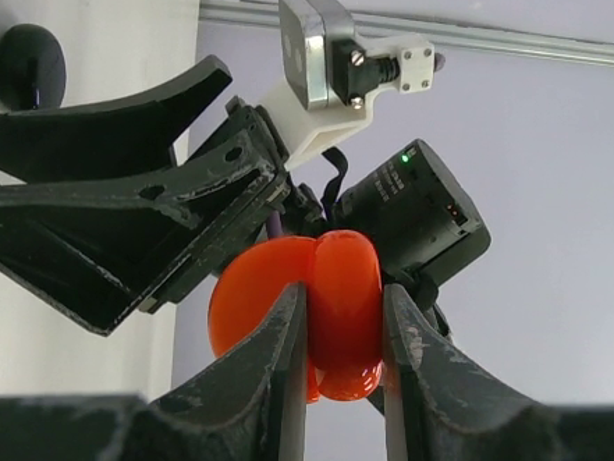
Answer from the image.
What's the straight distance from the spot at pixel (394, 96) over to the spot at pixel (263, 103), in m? roughly 0.69 m
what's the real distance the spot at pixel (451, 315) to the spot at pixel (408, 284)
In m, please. roughly 0.66 m
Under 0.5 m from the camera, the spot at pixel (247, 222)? yes
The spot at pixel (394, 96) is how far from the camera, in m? roughly 0.91 m
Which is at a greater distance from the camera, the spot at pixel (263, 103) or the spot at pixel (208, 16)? the spot at pixel (208, 16)
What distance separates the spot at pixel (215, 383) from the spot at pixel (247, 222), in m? roughly 0.15 m
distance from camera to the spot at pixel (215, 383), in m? roughly 0.08 m
